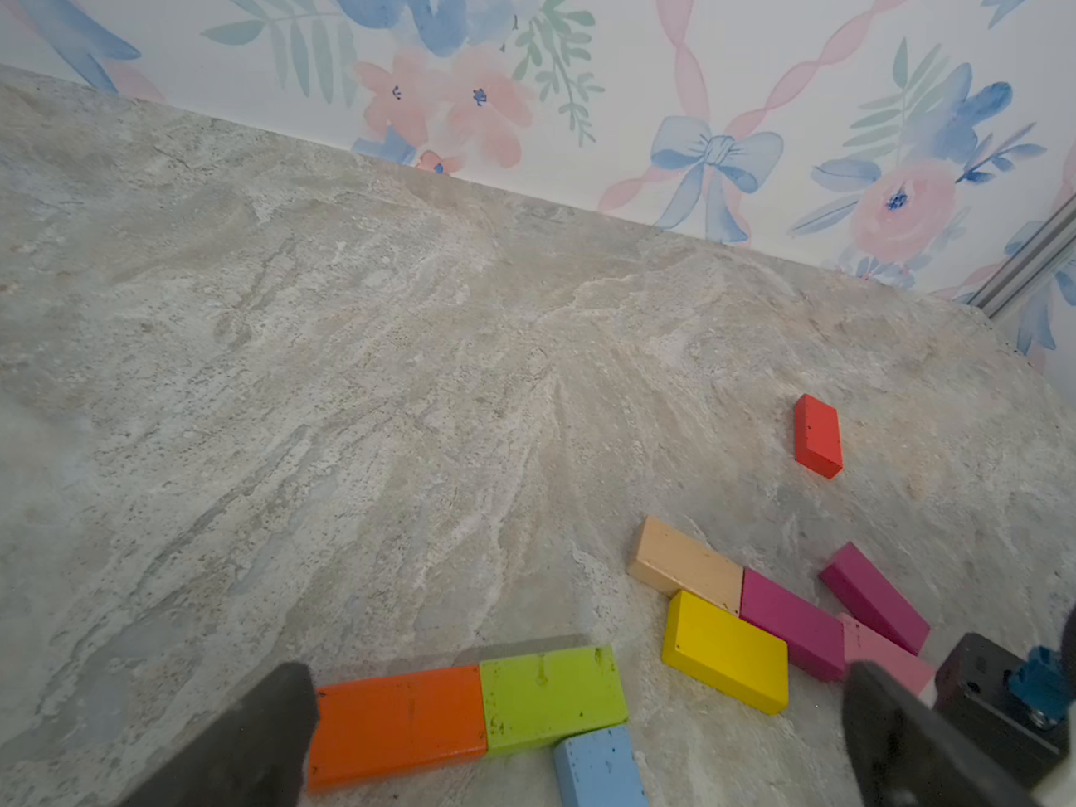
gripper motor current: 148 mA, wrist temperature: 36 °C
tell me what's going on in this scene a bunch of colorful rectangular blocks are scattered on a grey-beige, stone-look surface, mostly toward the bottom and right. behind them is a pale backdrop with watercolor-style decorations, and dark, blurry gripper parts show at the bottom edge.
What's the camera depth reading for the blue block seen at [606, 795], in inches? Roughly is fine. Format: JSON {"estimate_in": 8}
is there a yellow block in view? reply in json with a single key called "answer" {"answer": "yes"}
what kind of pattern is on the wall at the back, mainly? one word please floral
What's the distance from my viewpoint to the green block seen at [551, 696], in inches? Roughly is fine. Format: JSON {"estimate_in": 9}
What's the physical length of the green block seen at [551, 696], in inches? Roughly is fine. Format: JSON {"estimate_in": 2}
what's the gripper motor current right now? the gripper motor current is 148 mA.
